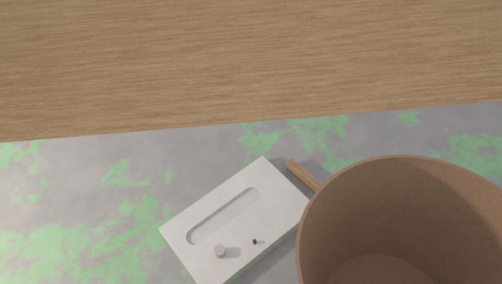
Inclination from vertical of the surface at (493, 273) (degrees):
10
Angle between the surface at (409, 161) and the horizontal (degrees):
84
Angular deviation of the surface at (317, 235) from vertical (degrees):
9
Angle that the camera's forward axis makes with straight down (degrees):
38
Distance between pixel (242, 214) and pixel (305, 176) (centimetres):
11.3
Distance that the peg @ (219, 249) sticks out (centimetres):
1.1
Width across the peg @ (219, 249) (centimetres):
1.5
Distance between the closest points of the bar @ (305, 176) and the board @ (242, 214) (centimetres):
1.8
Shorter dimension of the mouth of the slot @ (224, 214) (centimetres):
2.7
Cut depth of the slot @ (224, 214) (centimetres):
0.4
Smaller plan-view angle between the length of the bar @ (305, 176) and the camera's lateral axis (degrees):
50
